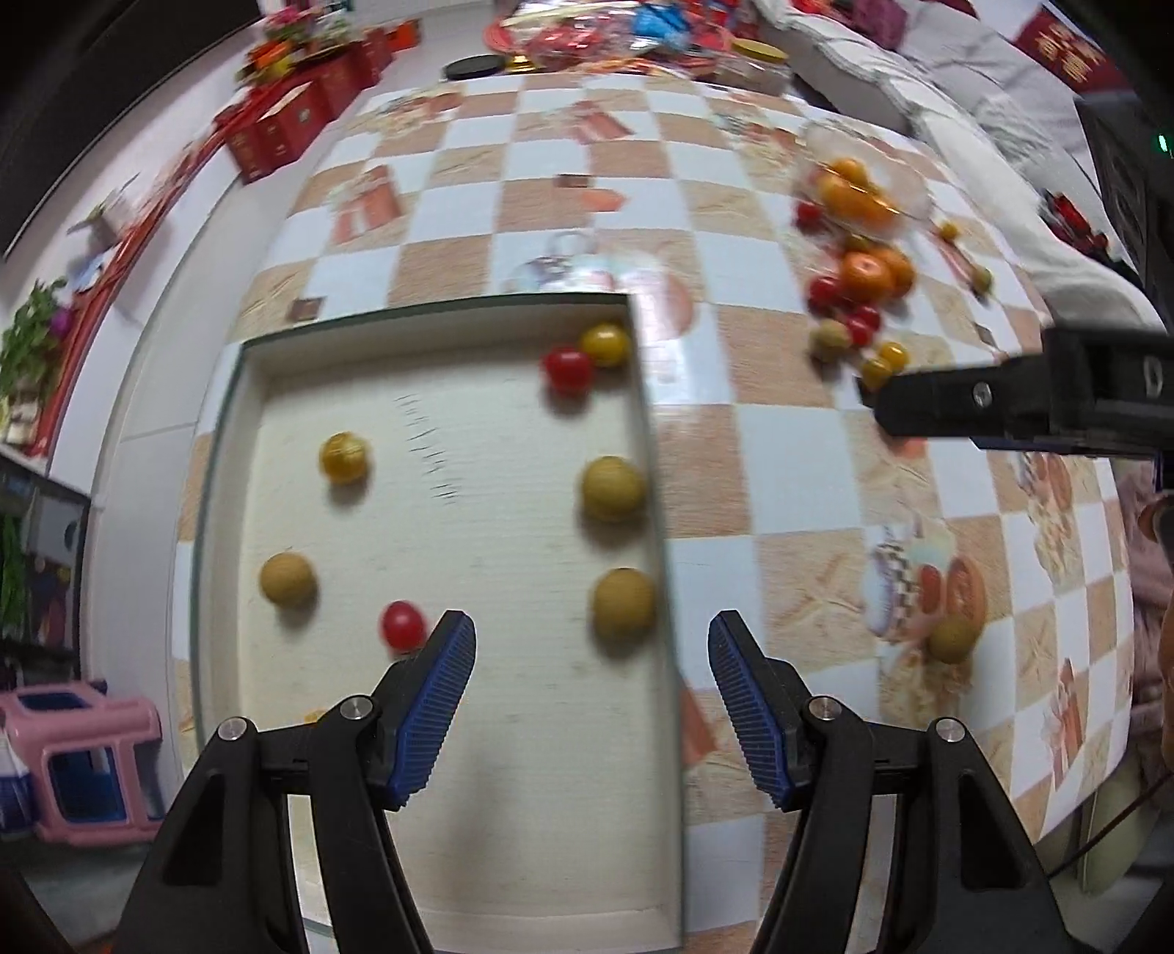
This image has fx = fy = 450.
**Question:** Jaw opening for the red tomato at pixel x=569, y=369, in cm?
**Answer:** Approximately 2 cm.

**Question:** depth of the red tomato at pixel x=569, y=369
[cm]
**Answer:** Approximately 20 cm.

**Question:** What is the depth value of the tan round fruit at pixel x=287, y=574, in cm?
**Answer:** Approximately 16 cm.

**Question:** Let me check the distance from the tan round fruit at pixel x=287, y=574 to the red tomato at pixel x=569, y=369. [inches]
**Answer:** Approximately 6 in.

